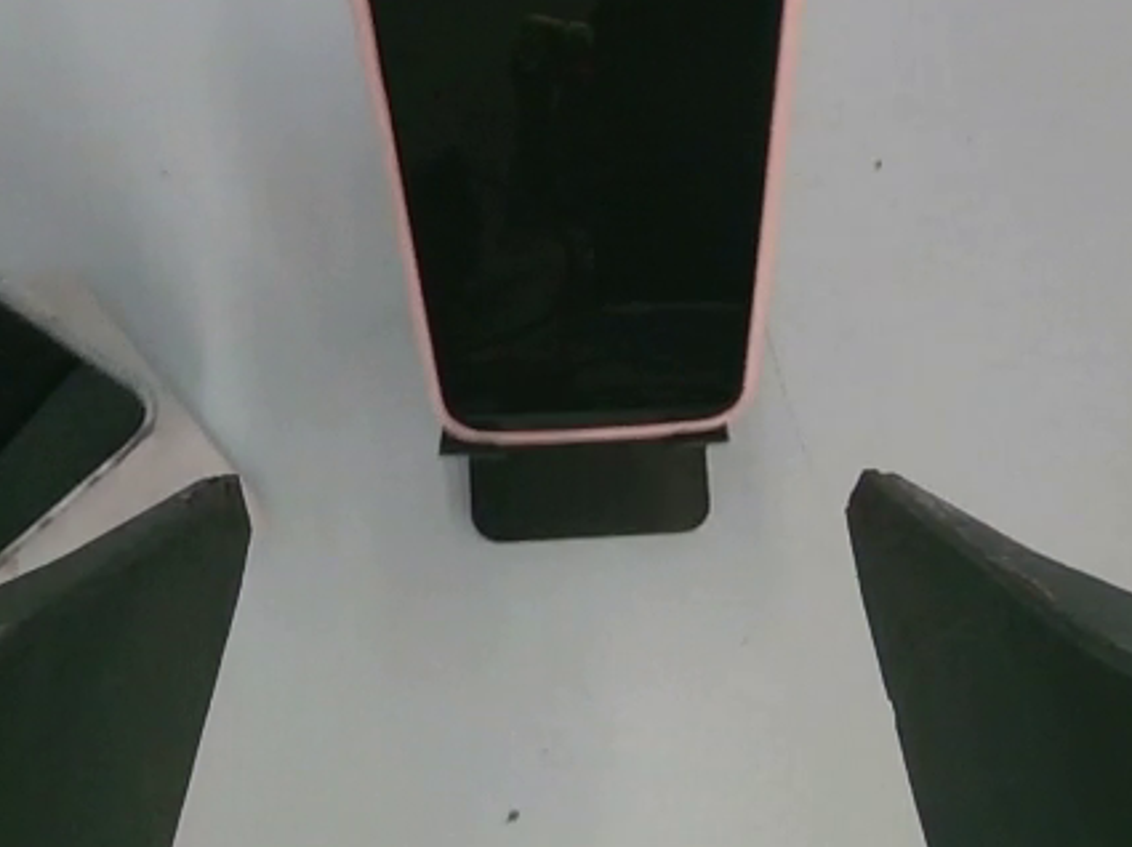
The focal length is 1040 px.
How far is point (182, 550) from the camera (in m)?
0.12
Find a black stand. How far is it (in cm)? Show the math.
Location: (589, 488)
Edge pixels: (470, 488), (707, 484)
Size in the image = √((707 − 470)² + (488 − 484)²) = 237 px
Real size ≈ 7.0 cm
Distance = focal length × real size ÷ size in the image = 1040 × 7.0 ÷ 237 = 30.7 cm
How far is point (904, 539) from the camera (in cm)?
12.8
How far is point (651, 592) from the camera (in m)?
0.31
